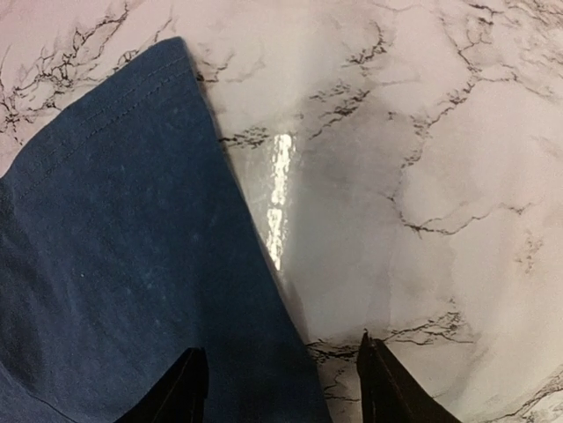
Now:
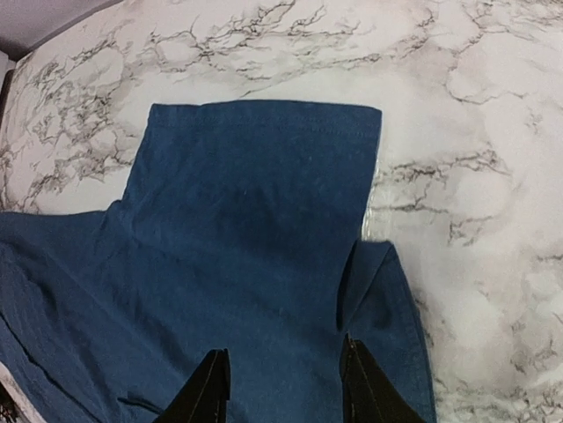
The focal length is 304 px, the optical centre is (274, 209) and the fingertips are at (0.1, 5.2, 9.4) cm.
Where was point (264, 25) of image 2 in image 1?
[78, 64]
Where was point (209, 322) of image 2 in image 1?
out of view
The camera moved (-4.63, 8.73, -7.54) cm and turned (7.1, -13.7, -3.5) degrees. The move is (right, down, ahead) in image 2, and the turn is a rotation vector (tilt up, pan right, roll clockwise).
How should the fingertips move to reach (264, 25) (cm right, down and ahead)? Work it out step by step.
Match in image 1: (78, 64)
Lens distortion: too large to triangulate
Estimated depth ≈ 20.2 cm
Right of the camera ≈ -0.8 cm
Down from the camera ≈ -14.0 cm
From the fingertips = (right, down, depth) - fingertips = (-0.8, -14.0, 20.2) - (0.1, 5.2, 9.4) = (-0.9, -19.2, 10.8) cm
Between the fingers? no
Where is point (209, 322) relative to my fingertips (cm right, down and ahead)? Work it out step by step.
Match in image 1: out of view, so can't triangulate
Estimated depth ≈ 20.2 cm
Right of the camera ≈ -4.6 cm
Down from the camera ≈ 8.0 cm
From the fingertips = (right, down, depth) - fingertips = (-4.6, 8.0, 20.2) - (0.1, 5.2, 9.4) = (-4.7, 2.8, 10.8) cm
Between the fingers? no
